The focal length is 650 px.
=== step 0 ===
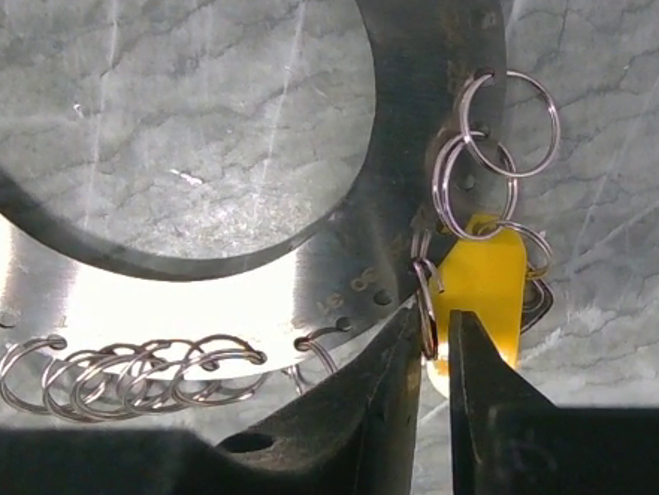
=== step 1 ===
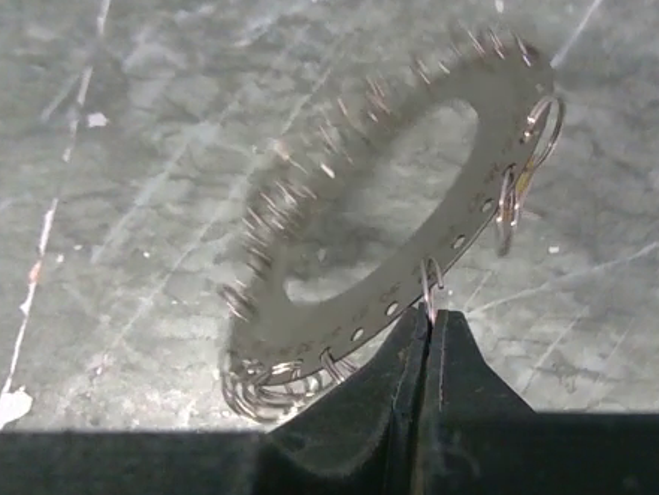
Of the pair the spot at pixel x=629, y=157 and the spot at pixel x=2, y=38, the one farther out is the spot at pixel x=2, y=38.
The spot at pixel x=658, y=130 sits 26 cm from the camera.
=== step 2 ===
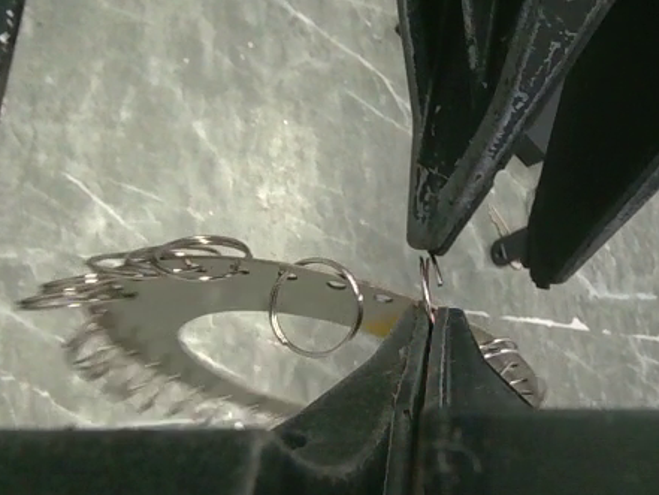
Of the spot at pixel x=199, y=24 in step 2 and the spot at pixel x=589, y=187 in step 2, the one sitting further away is the spot at pixel x=199, y=24 in step 2.
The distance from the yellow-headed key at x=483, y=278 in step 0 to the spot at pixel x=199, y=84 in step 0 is 7 cm.
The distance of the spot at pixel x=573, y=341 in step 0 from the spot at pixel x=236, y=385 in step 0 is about 9 cm.
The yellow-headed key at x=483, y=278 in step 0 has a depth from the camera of 14 cm.
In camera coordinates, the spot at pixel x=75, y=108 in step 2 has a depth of 37 cm.
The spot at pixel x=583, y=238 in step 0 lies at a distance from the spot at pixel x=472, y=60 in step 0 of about 5 cm.
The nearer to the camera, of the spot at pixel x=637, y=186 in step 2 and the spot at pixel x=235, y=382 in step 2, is the spot at pixel x=637, y=186 in step 2.
